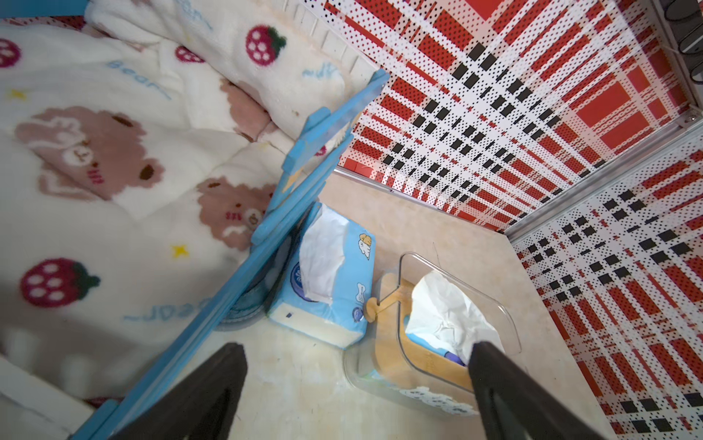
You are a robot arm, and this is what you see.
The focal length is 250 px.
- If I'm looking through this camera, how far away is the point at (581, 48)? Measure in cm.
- 40.5cm, roughly.
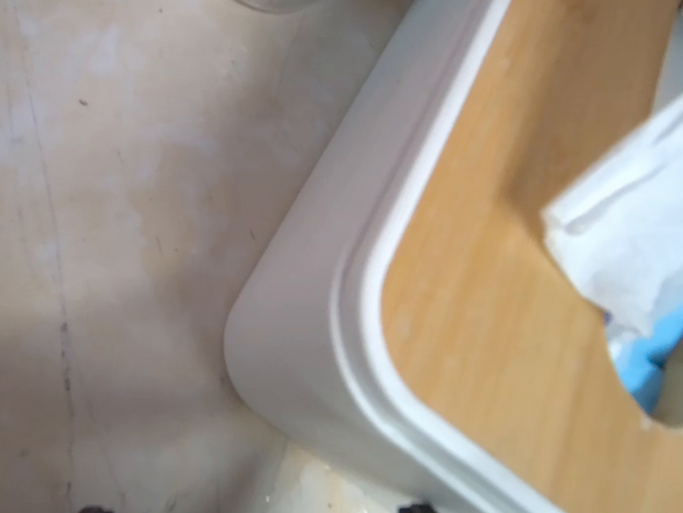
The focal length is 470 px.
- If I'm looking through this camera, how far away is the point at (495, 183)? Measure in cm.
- 9.3cm, roughly.
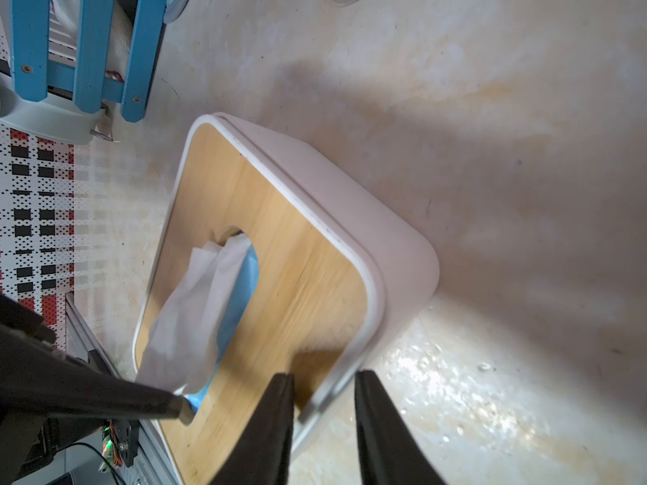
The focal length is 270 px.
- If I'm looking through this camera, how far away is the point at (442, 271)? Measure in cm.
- 12.7cm, roughly.
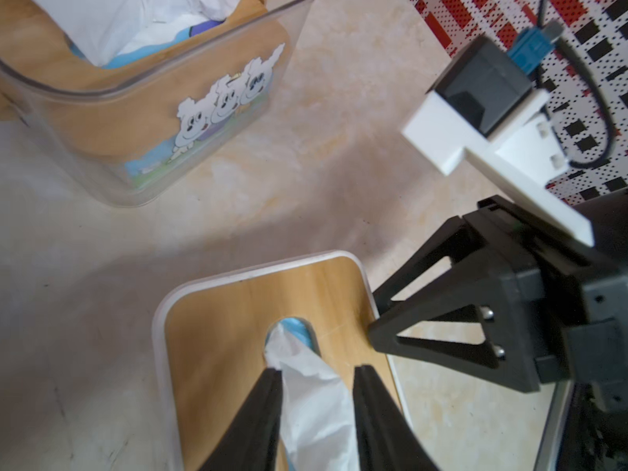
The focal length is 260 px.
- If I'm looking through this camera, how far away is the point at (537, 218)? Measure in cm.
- 13.0cm, roughly.
